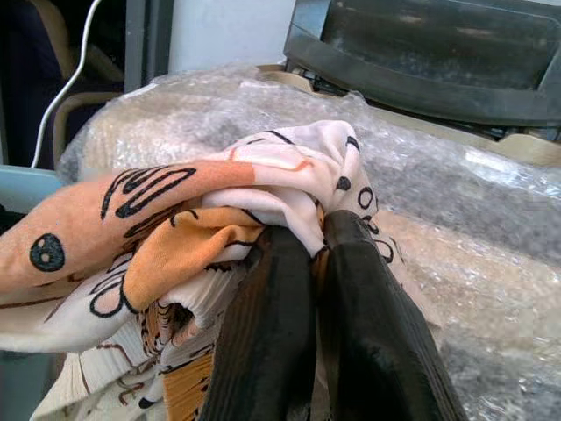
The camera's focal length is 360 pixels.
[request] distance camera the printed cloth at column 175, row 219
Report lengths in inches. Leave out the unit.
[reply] 3.0
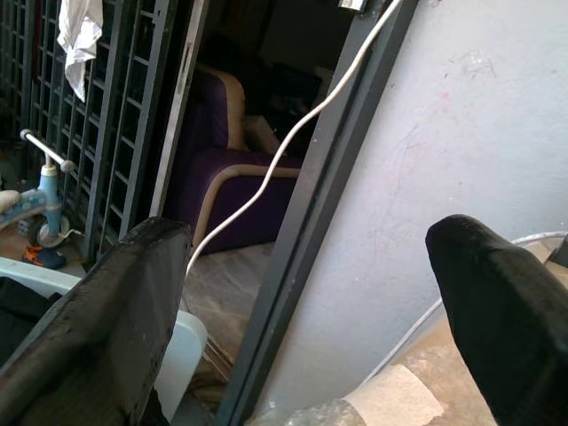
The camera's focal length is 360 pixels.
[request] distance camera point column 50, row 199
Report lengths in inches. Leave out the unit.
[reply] 55.8
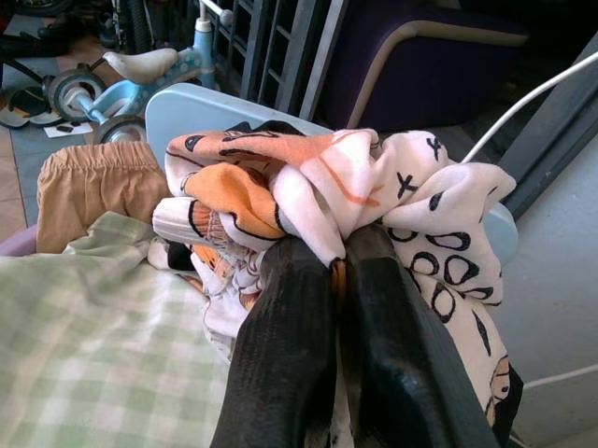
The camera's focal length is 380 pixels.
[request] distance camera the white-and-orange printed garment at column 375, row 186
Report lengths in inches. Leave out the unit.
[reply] 3.4
